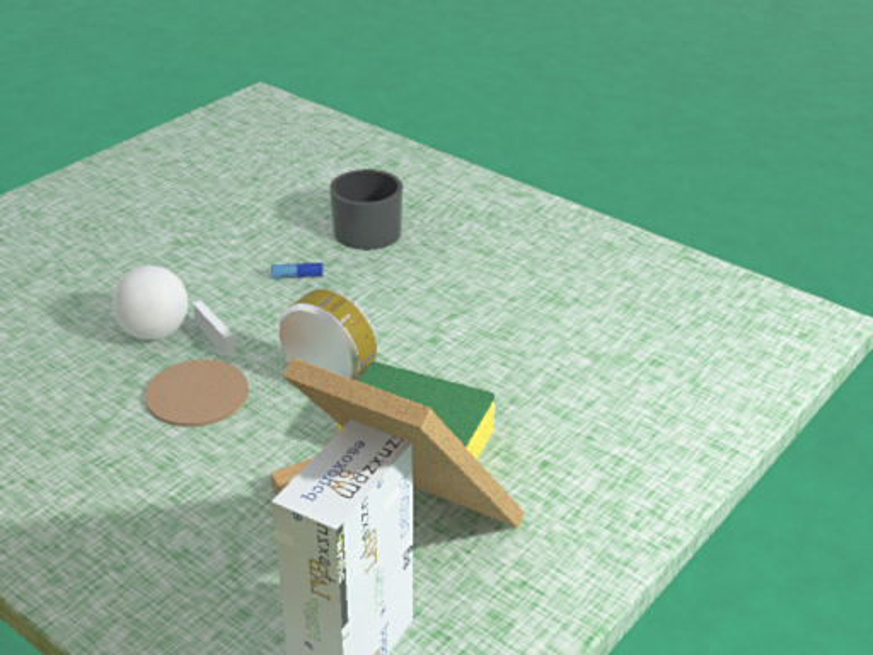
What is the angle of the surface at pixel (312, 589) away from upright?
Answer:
0 deg
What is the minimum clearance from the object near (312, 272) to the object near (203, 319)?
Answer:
0.09 meters
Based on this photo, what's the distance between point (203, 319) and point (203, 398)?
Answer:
0.10 meters
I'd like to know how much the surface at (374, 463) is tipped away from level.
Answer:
0 deg
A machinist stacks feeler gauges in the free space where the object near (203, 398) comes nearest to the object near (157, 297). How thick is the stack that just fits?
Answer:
0.03 meters
